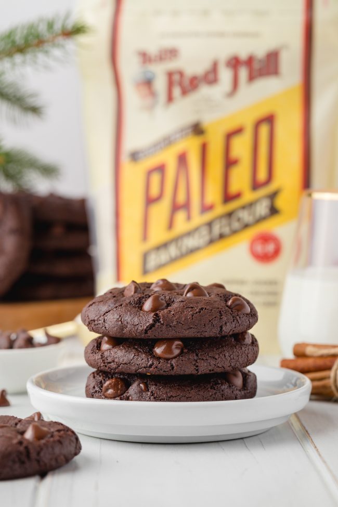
The white ceramic plate length? [centimetres] Just the number.
13.3

Compute the real length of the chocolate cookie at (169, 312). [centimetres] Just the number.
8.9

